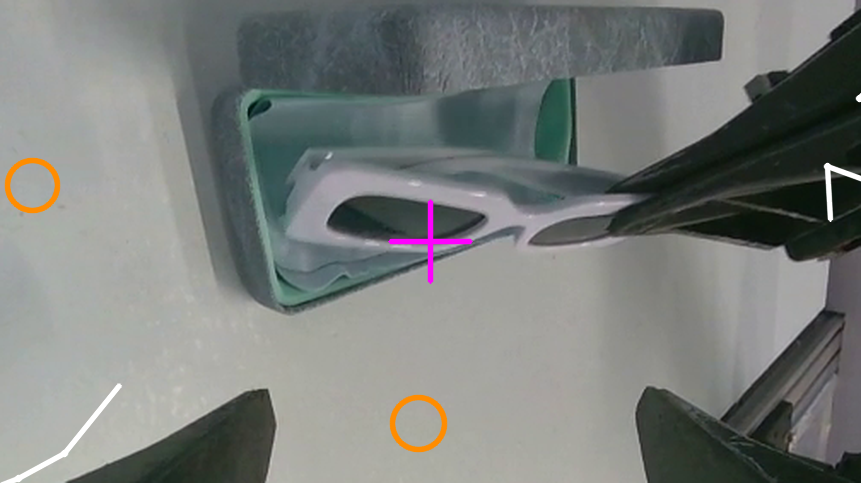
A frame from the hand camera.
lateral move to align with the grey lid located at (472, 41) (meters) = 0.005 to the right
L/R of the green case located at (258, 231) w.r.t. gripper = left
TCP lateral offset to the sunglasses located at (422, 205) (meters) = 0.009 to the left
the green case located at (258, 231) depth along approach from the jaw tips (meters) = 0.059
